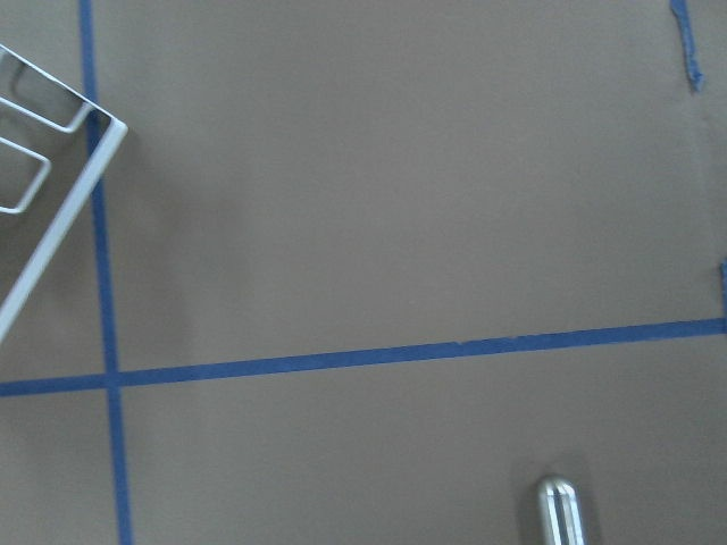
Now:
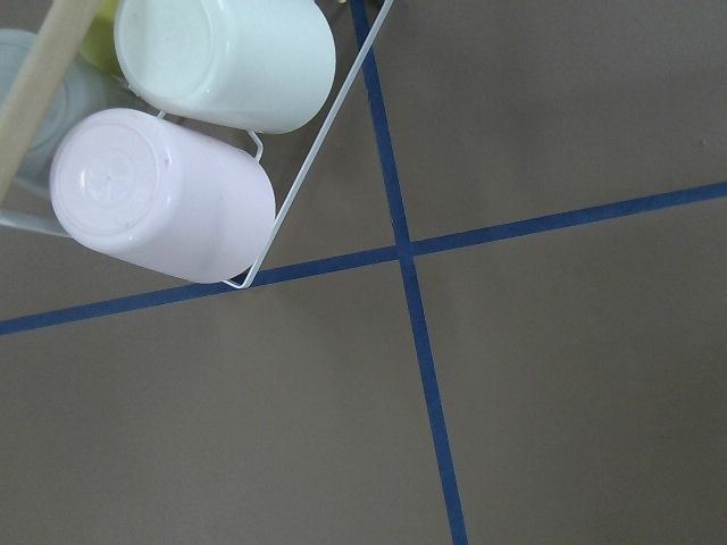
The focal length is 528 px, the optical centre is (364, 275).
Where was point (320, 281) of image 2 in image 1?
[31, 401]
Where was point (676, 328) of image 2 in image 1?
[364, 488]
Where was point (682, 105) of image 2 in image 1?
[392, 260]
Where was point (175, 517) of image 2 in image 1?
out of view
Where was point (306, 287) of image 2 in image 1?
[17, 407]
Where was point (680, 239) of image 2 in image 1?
[378, 396]
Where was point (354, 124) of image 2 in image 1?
[79, 250]
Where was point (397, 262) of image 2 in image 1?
[104, 391]
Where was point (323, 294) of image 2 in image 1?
[32, 415]
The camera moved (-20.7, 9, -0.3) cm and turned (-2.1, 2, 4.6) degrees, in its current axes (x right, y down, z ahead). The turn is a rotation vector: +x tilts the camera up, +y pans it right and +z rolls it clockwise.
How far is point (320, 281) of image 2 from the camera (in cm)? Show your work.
Match in image 1: (31, 401)
Lens distortion: small
With the camera's turn undone = (31, 401) rotated by (2.1, -2, -4.6) degrees = (19, 411)
Shift in x = 19 - 320 = -301 px
Pixels from centre = 19 - 364 = -345 px
Depth = (focal length * move right - pixels from centre * move ahead) / shift = (528 * (-20.7) - (-345) * (-0.3)) / (-301) = (-10929.6 - 103.5) / (-301) = -11033.1 / (-301) = 36.7 cm
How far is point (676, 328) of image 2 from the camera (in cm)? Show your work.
Match in image 1: (364, 488)
Lens distortion: small
With the camera's turn undone = (364, 488) rotated by (2.1, -2, -4.6) degrees = (362, 466)
Shift in x = 362 - 676 = -314 px
Pixels from centre = 362 - 364 = -2 px
Depth = (focal length * move right - pixels from centre * move ahead) / shift = (528 * (-20.7) - (-2) * (-0.3)) / (-314) = (-10929.6 - 0.6) / (-314) = -10930.2 / (-314) = 34.8 cm
